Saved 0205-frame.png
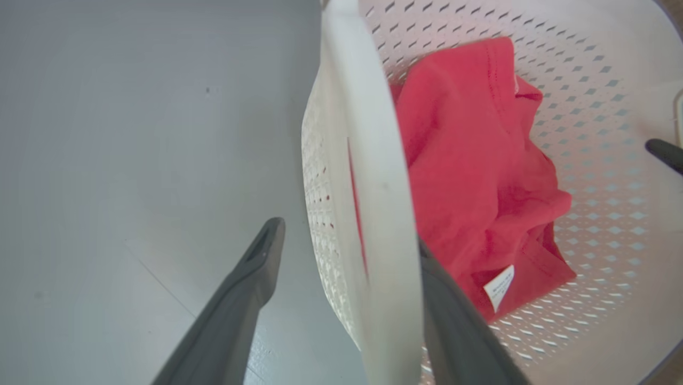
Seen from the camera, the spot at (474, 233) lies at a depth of 149 mm.
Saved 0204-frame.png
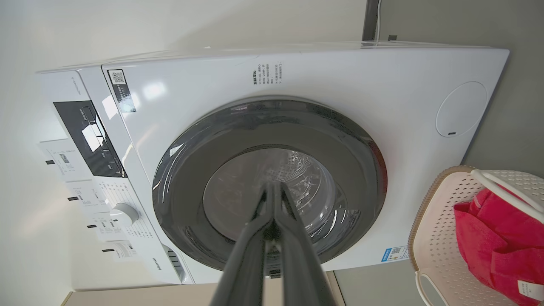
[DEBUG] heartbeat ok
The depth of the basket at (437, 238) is 417 mm.
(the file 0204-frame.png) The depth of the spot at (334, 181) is 388 mm.
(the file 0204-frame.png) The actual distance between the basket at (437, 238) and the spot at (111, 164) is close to 658 mm.
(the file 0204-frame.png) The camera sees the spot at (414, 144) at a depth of 368 mm.
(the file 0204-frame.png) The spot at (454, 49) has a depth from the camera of 291 mm.
